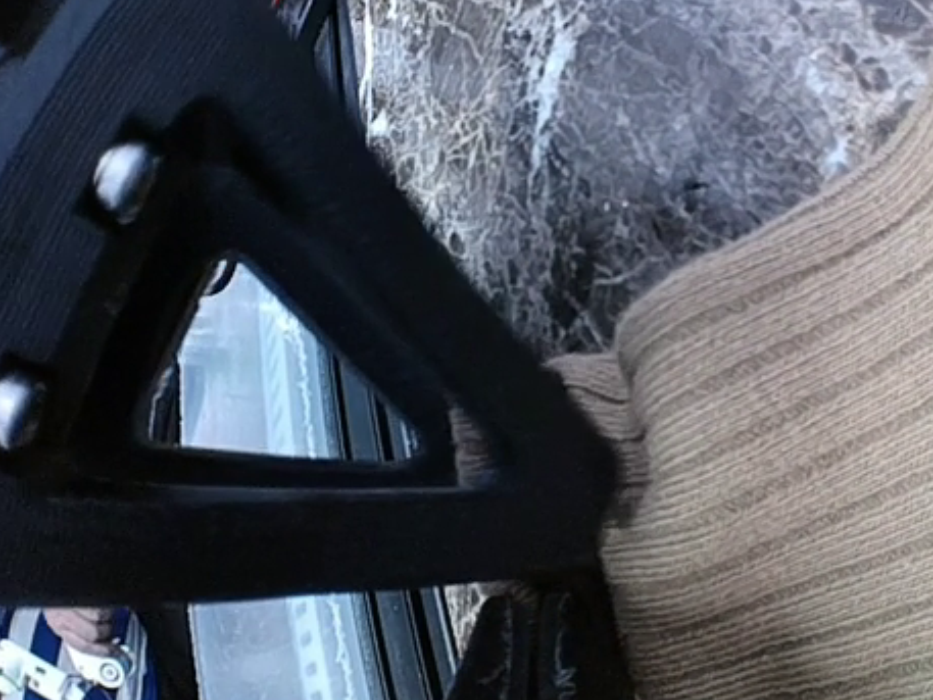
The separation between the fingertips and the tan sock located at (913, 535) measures 6cm.
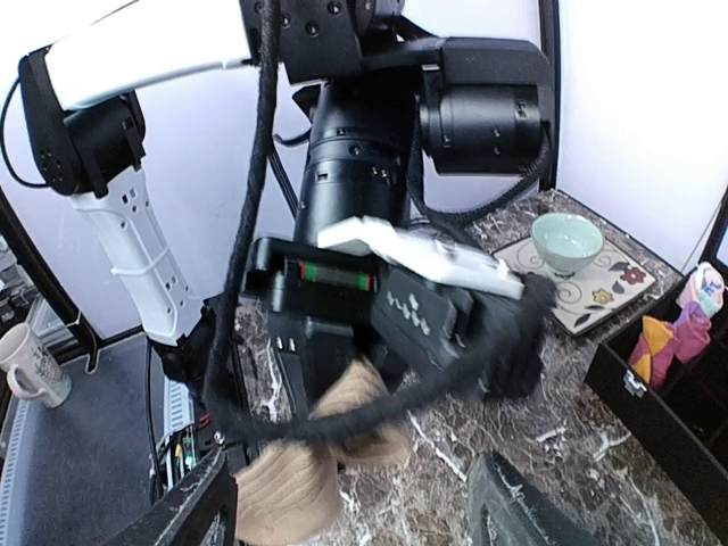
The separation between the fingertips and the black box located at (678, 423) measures 38cm.
